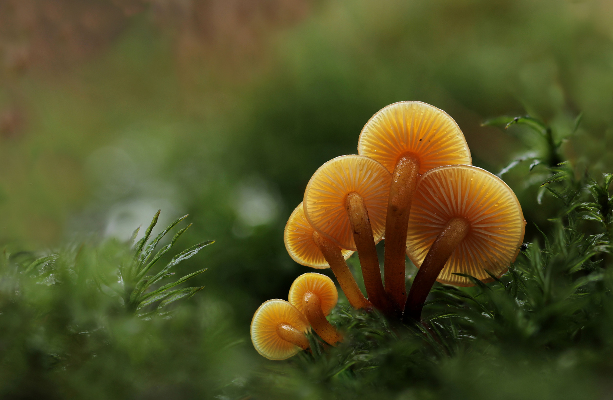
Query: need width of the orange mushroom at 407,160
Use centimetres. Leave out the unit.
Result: 2.5
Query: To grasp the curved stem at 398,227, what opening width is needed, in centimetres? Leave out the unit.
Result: 0.4
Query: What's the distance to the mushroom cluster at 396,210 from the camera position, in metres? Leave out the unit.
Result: 0.086
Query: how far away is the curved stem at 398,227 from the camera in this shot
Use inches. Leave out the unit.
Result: 3.4
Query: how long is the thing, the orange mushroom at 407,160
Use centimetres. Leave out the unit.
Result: 4.5
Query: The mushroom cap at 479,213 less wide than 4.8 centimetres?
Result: yes
